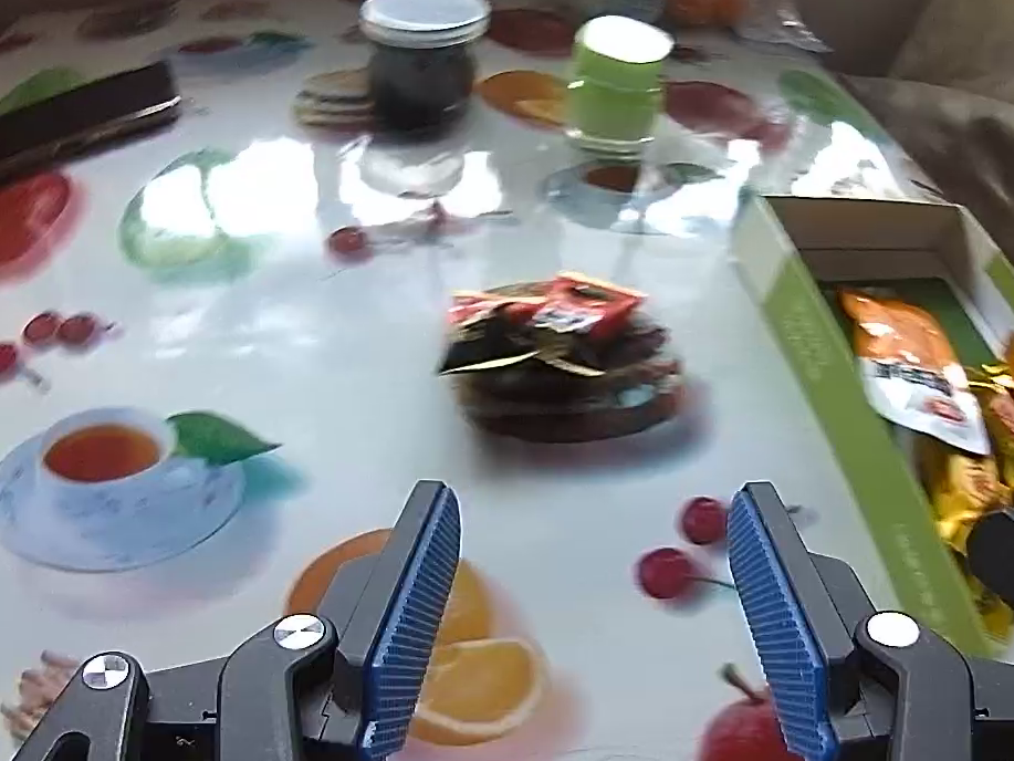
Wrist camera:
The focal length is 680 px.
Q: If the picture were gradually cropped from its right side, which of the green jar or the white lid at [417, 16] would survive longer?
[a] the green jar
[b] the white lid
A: b
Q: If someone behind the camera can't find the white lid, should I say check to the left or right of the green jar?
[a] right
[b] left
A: b
